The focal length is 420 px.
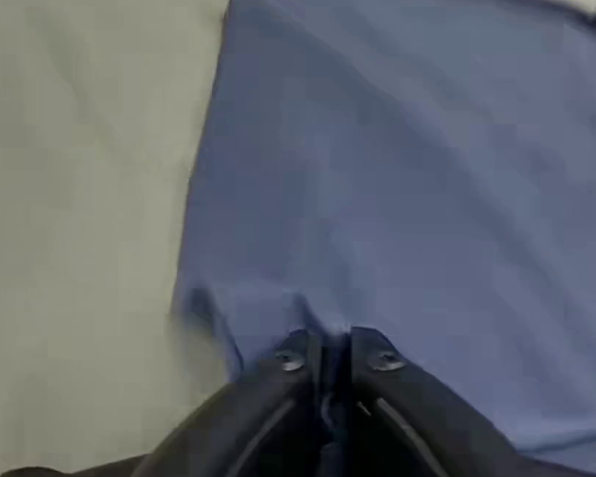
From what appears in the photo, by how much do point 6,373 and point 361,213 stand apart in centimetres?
16.9

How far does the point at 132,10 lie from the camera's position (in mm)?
271

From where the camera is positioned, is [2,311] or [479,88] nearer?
[2,311]

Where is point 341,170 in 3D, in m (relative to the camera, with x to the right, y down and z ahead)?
(0.022, -0.034, 0.207)

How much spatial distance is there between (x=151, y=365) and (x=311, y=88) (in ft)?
0.571

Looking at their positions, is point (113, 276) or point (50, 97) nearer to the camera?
point (113, 276)

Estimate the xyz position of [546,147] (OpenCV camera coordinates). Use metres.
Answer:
(0.154, -0.051, 0.224)

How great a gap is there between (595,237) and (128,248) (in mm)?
248

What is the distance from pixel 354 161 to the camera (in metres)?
0.209

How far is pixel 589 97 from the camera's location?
0.260m

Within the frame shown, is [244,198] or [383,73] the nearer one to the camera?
[244,198]

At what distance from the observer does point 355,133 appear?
0.215 m

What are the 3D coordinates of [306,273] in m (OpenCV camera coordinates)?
(0.004, 0.015, 0.176)

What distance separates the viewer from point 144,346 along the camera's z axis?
0.508 ft

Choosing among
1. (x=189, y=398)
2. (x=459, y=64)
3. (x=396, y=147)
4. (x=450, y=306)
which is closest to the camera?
(x=189, y=398)

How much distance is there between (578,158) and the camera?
0.731 feet

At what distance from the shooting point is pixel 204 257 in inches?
6.95

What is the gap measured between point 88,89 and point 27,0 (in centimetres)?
15.6

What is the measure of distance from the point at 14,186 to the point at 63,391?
0.107 m

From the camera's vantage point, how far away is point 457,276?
0.604 ft

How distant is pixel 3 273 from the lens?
0.157 m

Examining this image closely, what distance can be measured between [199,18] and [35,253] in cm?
20.6

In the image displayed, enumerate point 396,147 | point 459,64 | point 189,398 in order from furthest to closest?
point 459,64 → point 396,147 → point 189,398
